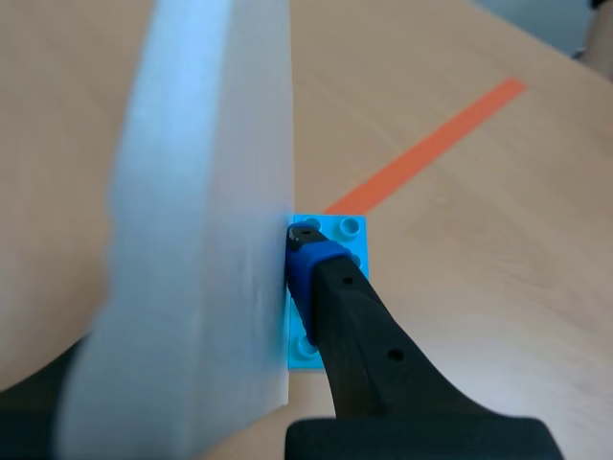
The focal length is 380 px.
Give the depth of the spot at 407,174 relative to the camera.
11.7 inches.
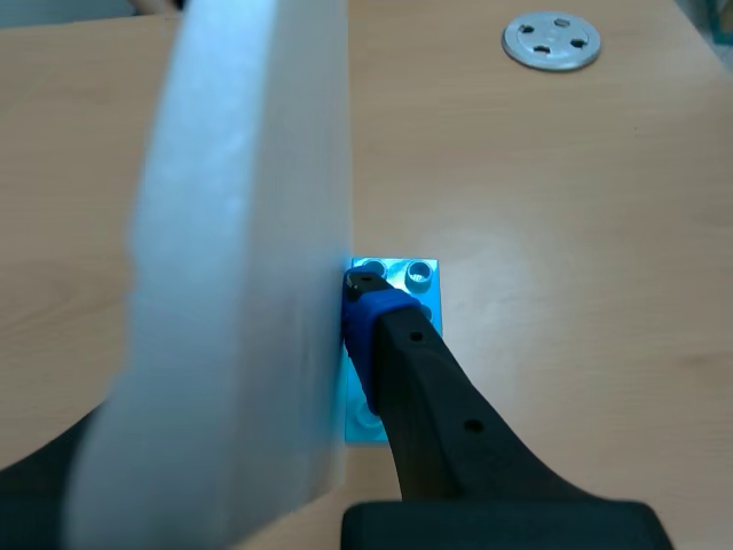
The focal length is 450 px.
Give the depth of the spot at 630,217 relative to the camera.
11.4 inches.
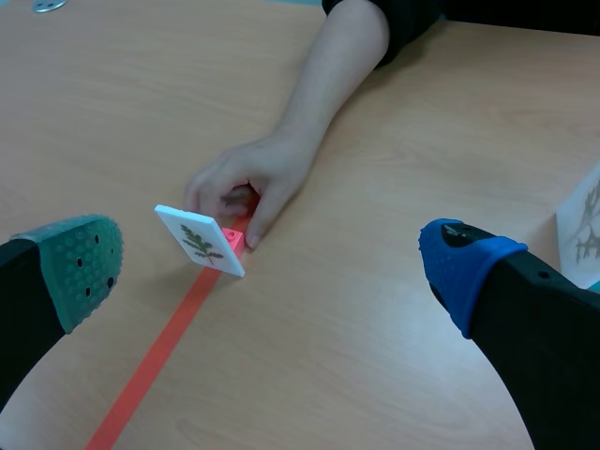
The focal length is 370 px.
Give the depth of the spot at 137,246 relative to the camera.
15.4 inches.
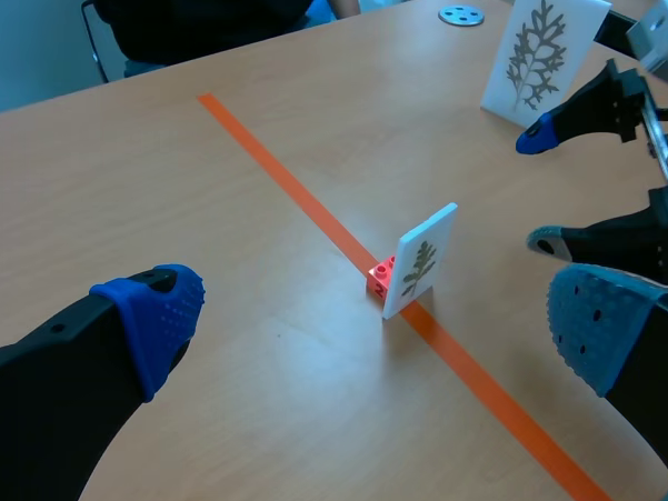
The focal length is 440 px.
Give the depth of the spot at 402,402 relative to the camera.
12.1 inches.
